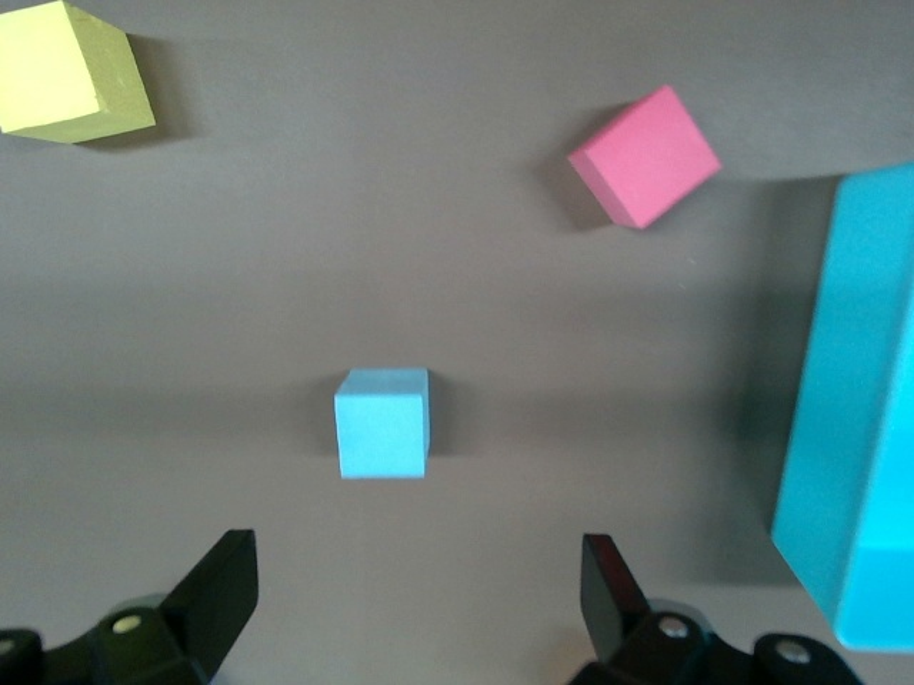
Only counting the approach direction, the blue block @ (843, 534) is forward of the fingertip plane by 18.8 centimetres.
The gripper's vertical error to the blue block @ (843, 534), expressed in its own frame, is 8.9 centimetres down.
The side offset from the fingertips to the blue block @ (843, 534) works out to 26.7 centimetres right.
